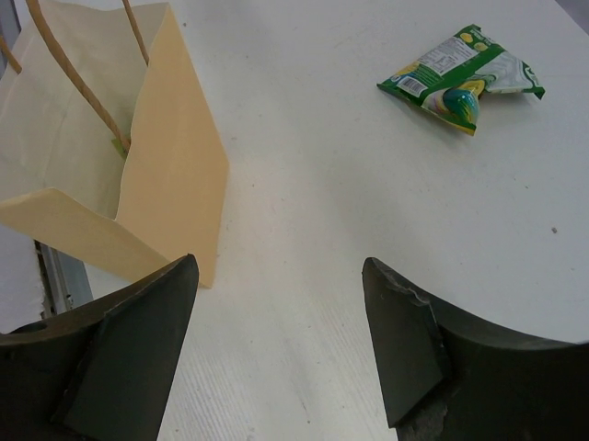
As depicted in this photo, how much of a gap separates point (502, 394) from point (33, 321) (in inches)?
16.88

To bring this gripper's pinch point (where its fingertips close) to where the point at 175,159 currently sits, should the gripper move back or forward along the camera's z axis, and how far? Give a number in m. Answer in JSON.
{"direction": "forward", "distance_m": 0.109}

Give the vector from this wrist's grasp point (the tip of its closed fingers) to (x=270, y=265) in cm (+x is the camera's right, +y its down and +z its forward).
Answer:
(-2.0, 2.5, 23.1)

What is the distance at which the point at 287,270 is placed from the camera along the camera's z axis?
378 millimetres

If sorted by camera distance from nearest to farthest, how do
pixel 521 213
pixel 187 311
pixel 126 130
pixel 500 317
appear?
pixel 187 311 → pixel 126 130 → pixel 500 317 → pixel 521 213

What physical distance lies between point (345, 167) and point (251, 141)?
11.6cm

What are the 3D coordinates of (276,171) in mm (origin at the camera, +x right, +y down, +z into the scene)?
(-21, -63, 417)

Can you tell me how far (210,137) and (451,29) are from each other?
377 millimetres

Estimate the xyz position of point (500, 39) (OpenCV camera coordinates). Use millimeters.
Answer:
(277, -251, 480)

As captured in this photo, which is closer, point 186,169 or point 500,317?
point 186,169

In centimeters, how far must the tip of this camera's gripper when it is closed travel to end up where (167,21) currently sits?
18.0

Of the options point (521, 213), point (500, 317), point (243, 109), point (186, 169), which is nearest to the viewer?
point (186, 169)

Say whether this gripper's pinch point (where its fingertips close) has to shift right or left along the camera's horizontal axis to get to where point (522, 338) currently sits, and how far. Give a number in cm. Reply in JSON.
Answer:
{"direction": "right", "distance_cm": 5.1}

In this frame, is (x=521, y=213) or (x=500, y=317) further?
(x=521, y=213)

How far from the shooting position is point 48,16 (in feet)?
0.753

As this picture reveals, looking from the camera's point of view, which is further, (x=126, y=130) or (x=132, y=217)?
(x=126, y=130)

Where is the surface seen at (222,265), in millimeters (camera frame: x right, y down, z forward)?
(-76, 42, 380)

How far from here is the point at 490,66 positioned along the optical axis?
411 millimetres

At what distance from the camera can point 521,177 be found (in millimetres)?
412

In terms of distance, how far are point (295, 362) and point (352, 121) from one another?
0.283 meters

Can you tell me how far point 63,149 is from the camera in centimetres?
25.7

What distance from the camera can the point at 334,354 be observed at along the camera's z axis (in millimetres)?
350

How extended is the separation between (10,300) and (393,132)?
457 millimetres

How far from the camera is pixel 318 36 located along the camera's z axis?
48.3cm

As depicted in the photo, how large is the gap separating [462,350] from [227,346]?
319 millimetres

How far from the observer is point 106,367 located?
78mm

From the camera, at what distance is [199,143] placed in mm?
307
